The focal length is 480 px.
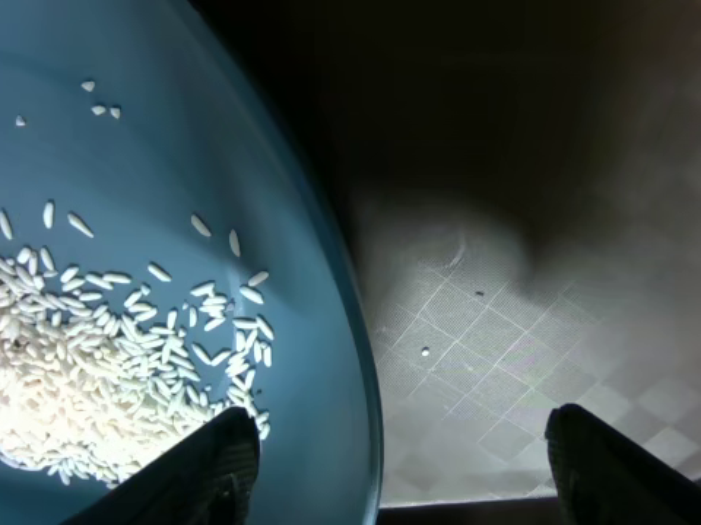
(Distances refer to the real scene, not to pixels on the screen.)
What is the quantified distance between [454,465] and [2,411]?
0.433 ft

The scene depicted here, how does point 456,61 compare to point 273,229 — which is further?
point 273,229

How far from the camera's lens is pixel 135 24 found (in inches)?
4.01

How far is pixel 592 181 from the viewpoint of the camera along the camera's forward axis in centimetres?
9.8

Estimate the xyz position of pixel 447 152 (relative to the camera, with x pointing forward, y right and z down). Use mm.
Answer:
(101, 21, -24)

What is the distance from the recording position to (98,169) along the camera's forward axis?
11.7 cm

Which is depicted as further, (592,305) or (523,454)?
(523,454)

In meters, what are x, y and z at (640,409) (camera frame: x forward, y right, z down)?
(0.118, 0.077, 0.039)

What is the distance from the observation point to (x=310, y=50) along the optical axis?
0.098 meters

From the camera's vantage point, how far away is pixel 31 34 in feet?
0.352

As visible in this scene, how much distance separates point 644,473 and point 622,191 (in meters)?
0.061

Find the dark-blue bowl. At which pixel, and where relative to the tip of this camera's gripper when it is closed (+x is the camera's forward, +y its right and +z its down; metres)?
[104,146], offset (0.019, -0.065, -0.061)

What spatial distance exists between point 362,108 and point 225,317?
0.064 metres

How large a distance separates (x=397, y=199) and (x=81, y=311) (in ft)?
0.296

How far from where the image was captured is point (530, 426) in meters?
0.126

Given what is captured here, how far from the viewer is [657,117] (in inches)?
3.55

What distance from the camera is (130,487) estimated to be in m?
0.067

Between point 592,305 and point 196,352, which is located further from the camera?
point 196,352
